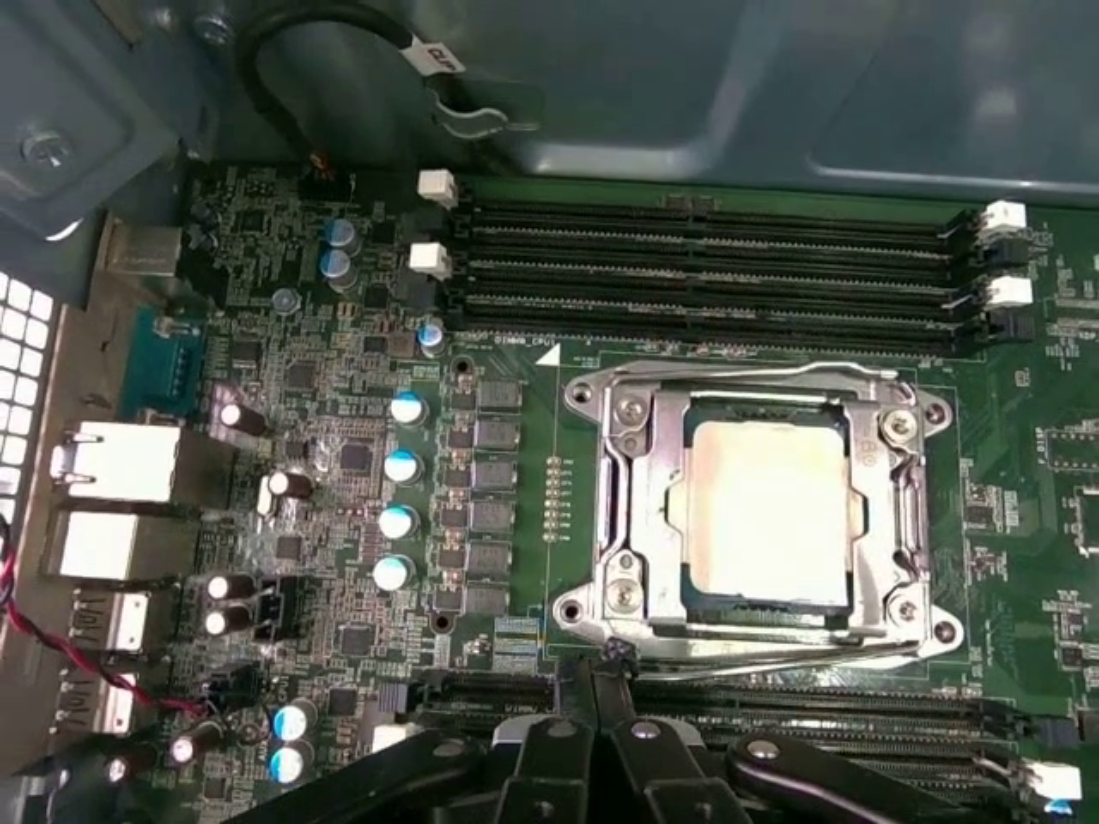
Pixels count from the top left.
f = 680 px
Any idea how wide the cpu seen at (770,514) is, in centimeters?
4.4 cm.
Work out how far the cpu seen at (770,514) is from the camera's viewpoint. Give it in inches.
6.6 in.
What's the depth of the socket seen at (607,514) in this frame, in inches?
6.8 in.
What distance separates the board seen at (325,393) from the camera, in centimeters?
18.2 cm.
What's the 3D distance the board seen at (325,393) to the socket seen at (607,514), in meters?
0.081 m.
